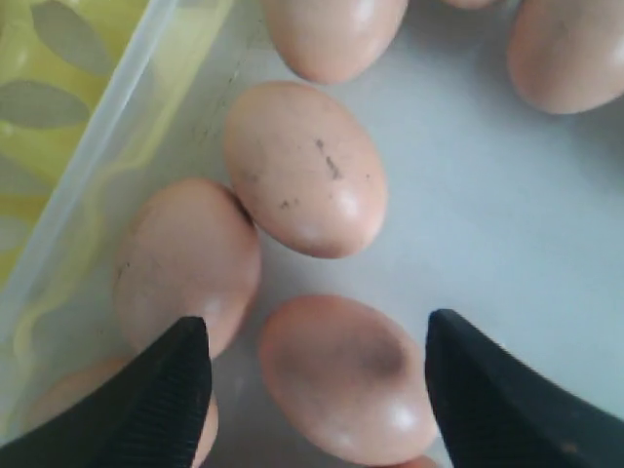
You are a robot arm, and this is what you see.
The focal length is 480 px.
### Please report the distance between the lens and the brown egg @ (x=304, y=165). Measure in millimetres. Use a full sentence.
From the viewpoint of this photo, the brown egg @ (x=304, y=165) is 130 mm away.

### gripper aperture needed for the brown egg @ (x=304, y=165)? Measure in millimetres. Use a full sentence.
The real-world width of the brown egg @ (x=304, y=165) is close to 40 mm.

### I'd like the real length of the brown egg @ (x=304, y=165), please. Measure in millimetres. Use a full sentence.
The true length of the brown egg @ (x=304, y=165), not its pixel size, is 57 mm.

